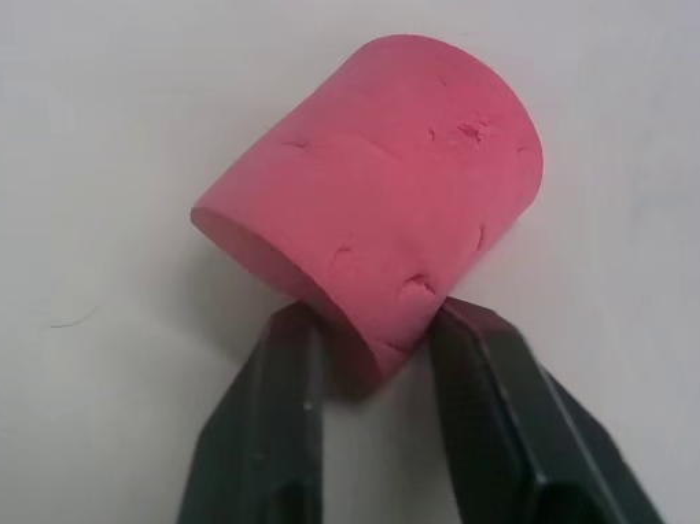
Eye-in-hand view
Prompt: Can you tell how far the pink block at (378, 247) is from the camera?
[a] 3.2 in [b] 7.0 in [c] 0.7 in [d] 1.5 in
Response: a

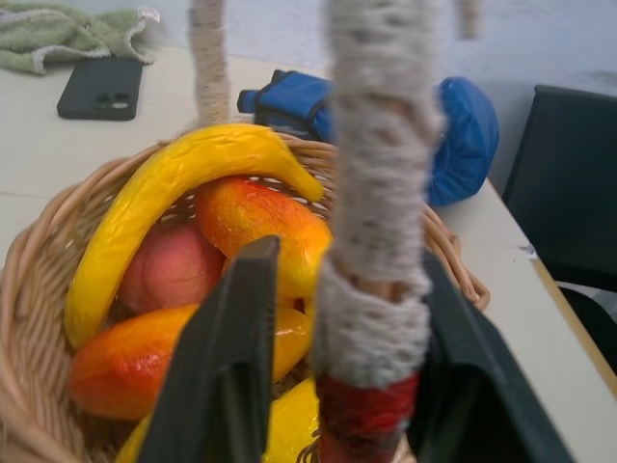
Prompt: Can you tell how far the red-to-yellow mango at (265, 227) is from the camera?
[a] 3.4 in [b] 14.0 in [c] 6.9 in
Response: c

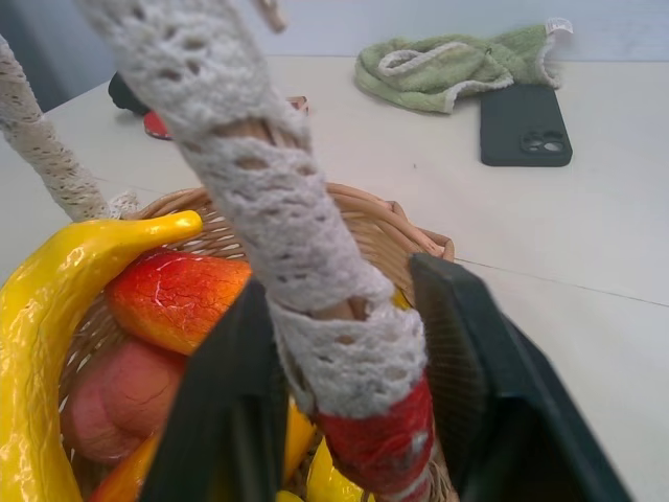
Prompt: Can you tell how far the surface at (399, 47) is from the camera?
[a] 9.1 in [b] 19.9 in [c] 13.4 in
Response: b

